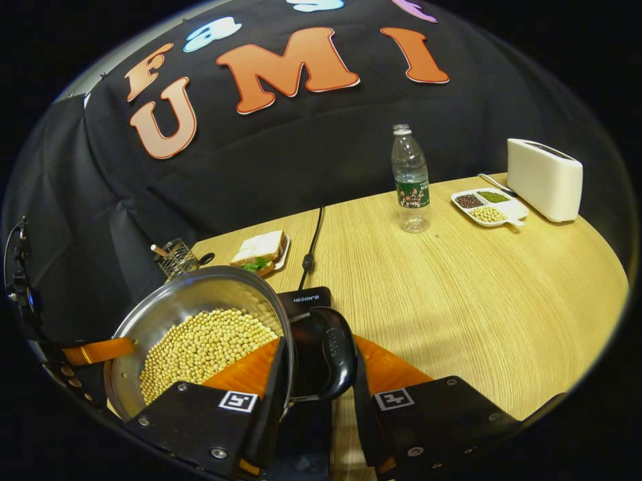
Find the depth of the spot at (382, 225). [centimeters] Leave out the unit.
43.5
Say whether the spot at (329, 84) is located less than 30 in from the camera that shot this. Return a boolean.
true
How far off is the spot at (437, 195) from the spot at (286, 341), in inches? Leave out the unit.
20.6
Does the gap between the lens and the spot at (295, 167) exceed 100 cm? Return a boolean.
false
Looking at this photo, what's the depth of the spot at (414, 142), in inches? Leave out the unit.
11.7
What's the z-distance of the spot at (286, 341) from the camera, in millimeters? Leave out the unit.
116
